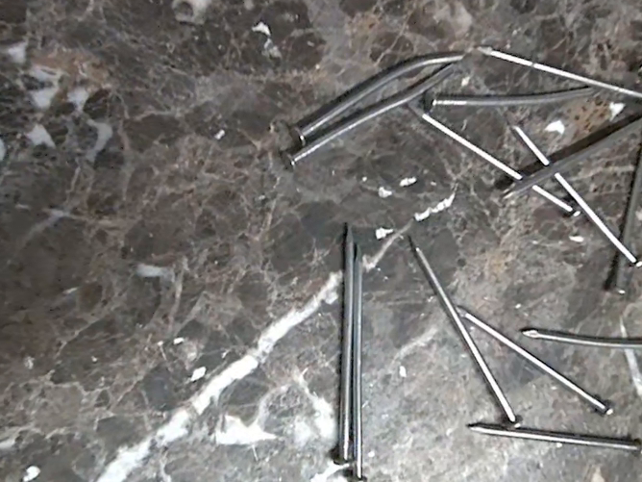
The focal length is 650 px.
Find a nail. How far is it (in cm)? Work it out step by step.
Location: (438, 289)
Edge pixels: (409, 237), (515, 425)
Size in pixels = sqrt((515 - 409)^2 + (425 - 237)^2) = 216 px
True size: about 7.5 cm
Depth = focal length * true size / size in pixels = 650 * 7.5 / 216 = 22.6 cm
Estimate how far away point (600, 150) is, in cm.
25.1
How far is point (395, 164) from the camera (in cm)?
22.5
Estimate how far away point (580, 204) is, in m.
0.24
